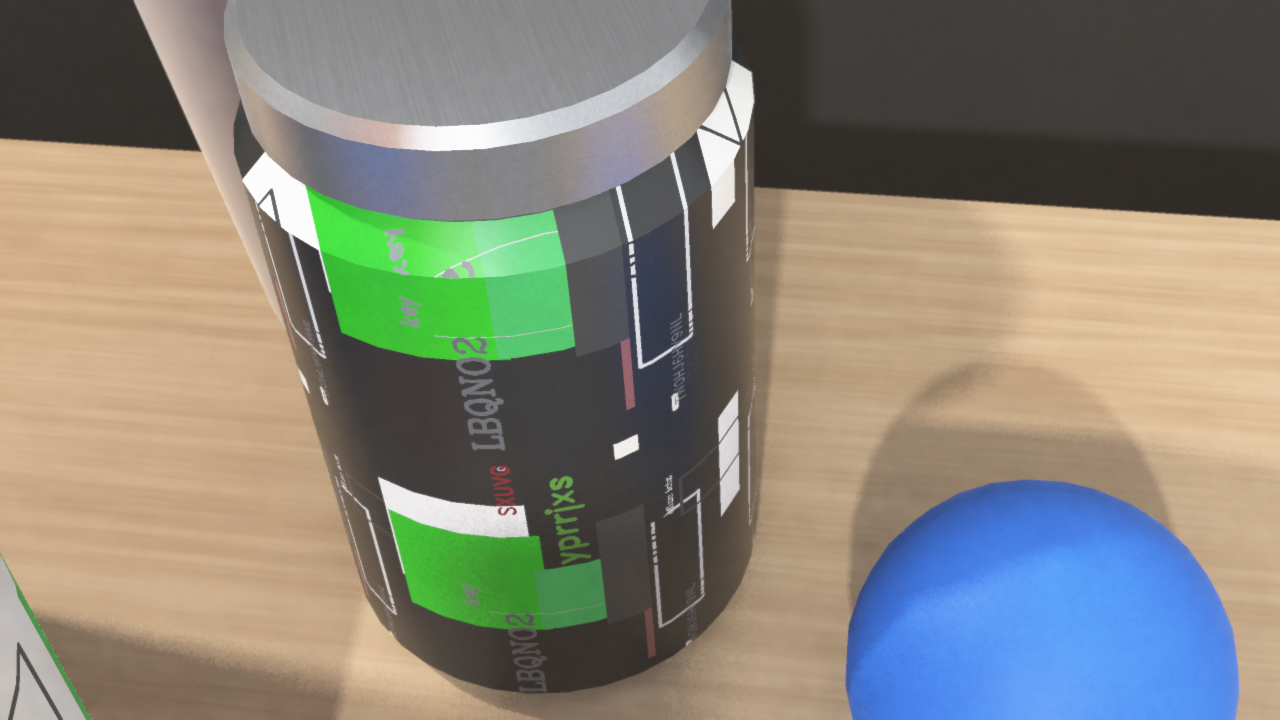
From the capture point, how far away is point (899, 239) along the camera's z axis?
1.165 feet

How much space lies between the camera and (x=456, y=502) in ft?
0.787

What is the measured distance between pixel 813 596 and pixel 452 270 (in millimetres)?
115

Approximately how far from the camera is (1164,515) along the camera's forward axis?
30.1 cm

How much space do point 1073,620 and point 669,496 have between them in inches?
2.44

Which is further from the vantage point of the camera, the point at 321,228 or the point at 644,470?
the point at 644,470

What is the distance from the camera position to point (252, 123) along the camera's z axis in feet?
0.702

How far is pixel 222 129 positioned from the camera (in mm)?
296

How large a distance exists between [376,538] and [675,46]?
3.87 inches

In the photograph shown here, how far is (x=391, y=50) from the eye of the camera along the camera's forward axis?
0.676ft

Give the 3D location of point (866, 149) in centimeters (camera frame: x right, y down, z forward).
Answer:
(7.7, -7.1, 56.1)

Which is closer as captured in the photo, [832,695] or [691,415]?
[691,415]

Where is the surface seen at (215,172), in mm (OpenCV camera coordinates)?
(-80, -36, 314)

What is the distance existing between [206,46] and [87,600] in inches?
4.03

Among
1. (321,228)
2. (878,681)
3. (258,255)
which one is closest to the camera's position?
(321,228)

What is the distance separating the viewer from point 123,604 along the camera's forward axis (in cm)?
30.0

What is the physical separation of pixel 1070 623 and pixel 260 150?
125mm

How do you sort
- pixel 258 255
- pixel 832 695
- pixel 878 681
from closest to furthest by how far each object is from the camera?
pixel 878 681 → pixel 832 695 → pixel 258 255

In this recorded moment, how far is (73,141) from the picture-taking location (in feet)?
2.027

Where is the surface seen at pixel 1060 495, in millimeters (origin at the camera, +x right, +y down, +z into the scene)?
(60, 19, 238)

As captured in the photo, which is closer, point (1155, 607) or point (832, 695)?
point (1155, 607)

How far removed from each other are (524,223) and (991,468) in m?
0.137

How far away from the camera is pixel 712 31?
208mm
